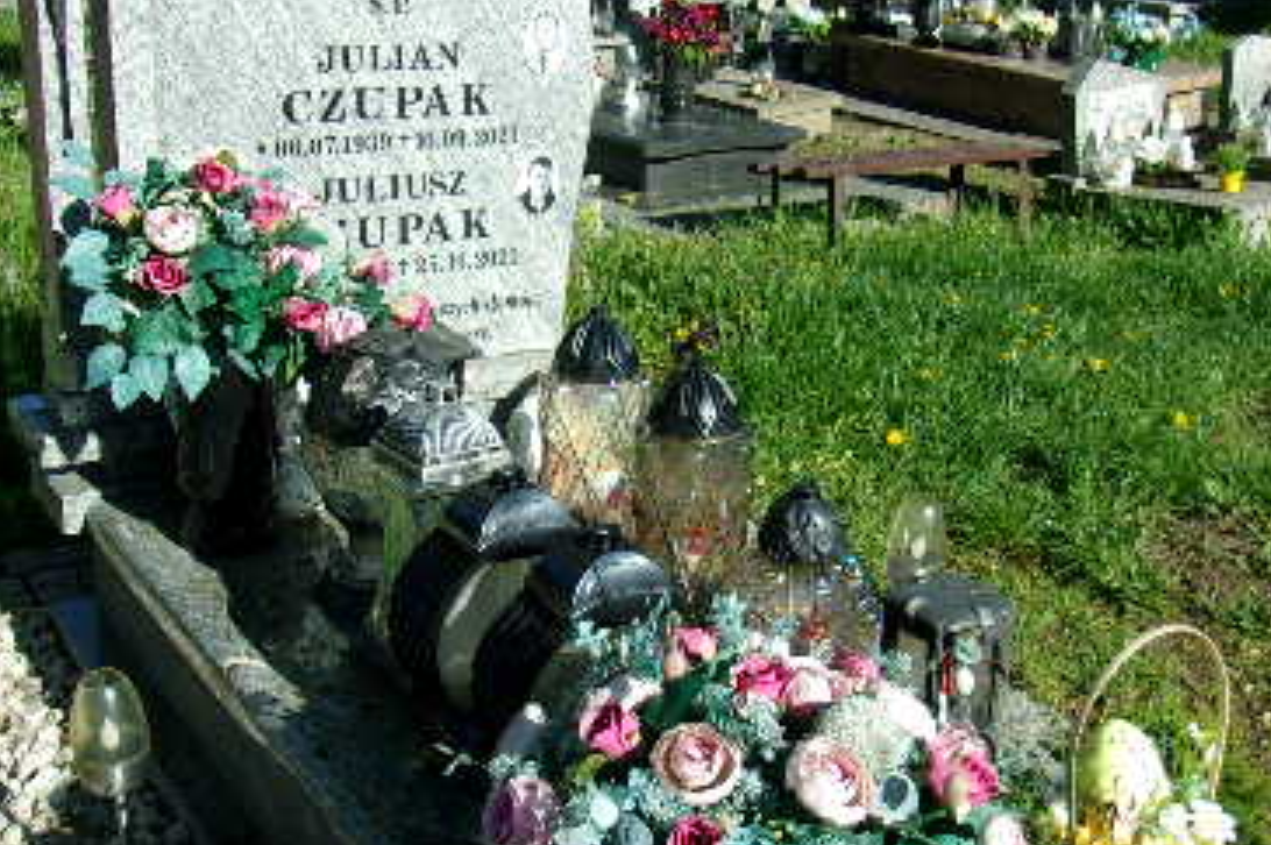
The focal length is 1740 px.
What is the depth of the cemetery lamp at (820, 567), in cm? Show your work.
Opposite edges: (796, 483), (868, 652)
True size ≈ 25.5 cm
Size in pixels = √((868 − 796)² + (652 − 483)²) = 184 px
Distance from the camera = focal length × true size ÷ size in pixels = 1740 × 25.5 ÷ 184 = 241.1 cm
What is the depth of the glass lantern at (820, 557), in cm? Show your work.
Opposite edges: (796, 483), (868, 652)
True size ≈ 25.5 cm
Size in pixels = √((868 − 796)² + (652 − 483)²) = 184 px
Distance from the camera = focal length × true size ÷ size in pixels = 1740 × 25.5 ÷ 184 = 241.1 cm
